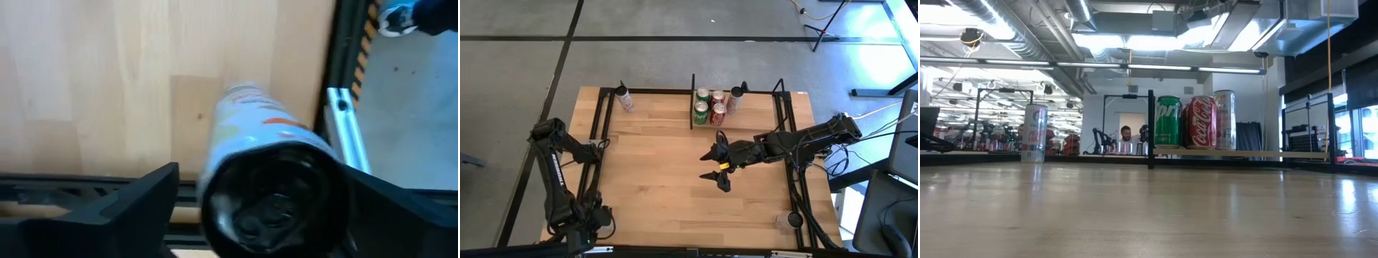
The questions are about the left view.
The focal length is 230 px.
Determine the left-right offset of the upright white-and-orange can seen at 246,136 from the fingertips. Left 4 mm.
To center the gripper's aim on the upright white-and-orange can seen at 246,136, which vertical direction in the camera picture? Up.
